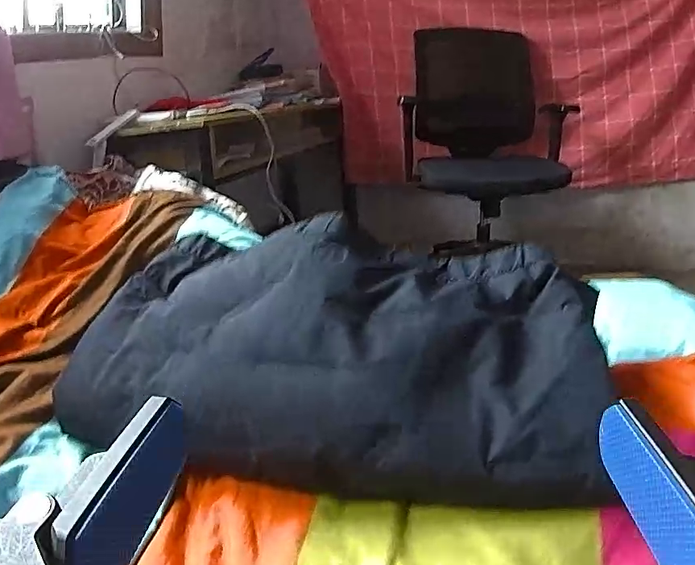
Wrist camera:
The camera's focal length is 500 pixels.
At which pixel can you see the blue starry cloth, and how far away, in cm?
I don't see any blue starry cloth in this image.
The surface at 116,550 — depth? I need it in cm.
about 7.6 cm
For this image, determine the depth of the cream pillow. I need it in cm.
I don't see a cream pillow.
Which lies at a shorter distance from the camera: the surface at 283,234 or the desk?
the surface at 283,234
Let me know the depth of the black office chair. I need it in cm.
about 171.3 cm
